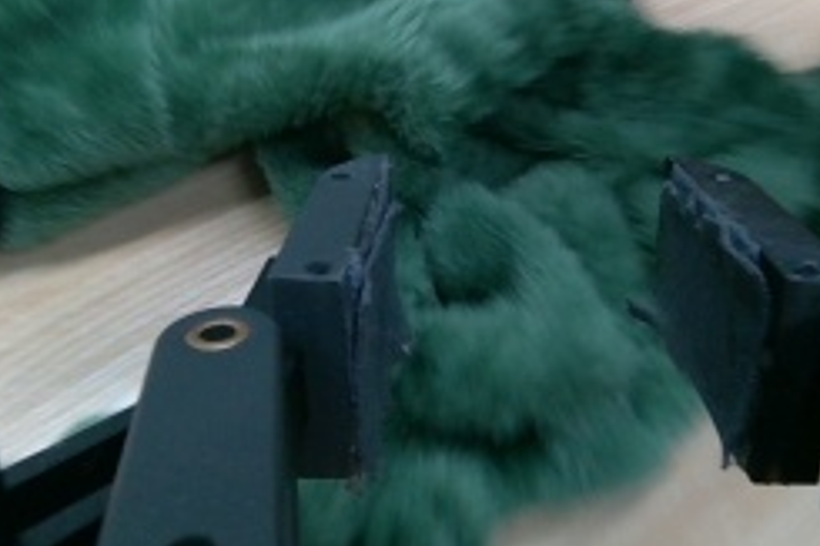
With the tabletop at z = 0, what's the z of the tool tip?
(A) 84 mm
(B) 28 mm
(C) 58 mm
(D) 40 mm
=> D
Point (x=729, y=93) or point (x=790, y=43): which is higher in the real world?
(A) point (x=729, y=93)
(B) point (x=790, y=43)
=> A
